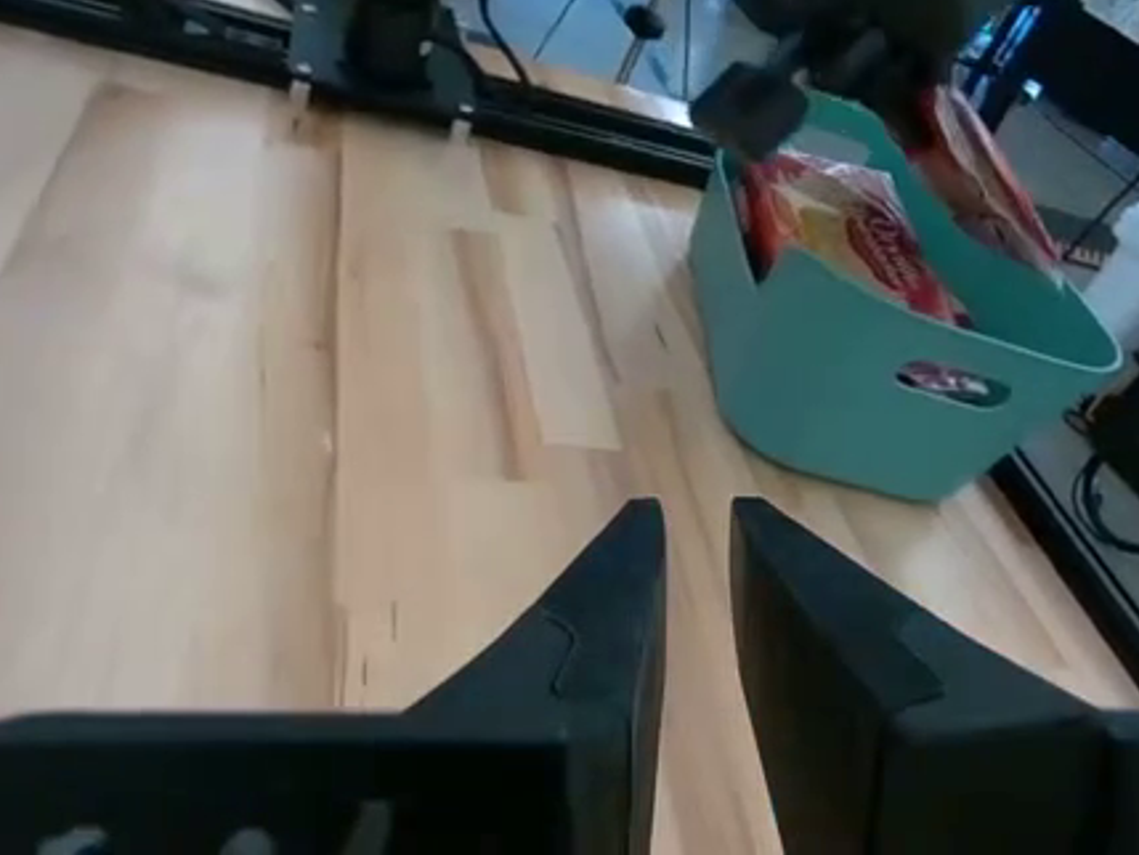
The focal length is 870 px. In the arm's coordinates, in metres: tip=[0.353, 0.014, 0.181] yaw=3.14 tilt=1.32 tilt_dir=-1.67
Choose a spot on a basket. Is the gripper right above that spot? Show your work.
Basket: pixel (896, 404)
Where the gripper would land: below the picture
Error right in the picture: about 0.172 m
Error up in the picture: about 0.248 m
Picture right, in the arm's axes = (cos(yaw), sin(yaw)) = (cos(3.14), sin(3.14)) = (-1.000, 0.002)
Picture up, in the arm's axes = (-sin(yaw), cos(yaw)) = (-0.002, -1.000)
Move = error right * picture right + error up * picture up = 0.172 * (-1.000, 0.002) + 0.248 * (-0.002, -1.000) = (-0.172, -0.248) m
Goal = tip + move = (0.353, 0.014) + (-0.172, -0.248) = (0.181, -0.234) m
Distance to move = sqrt((-0.172)^2 + (-0.248)^2) = 0.302 m
Lined up (within 0.02 m)? 0.302 >= 0.02, so no
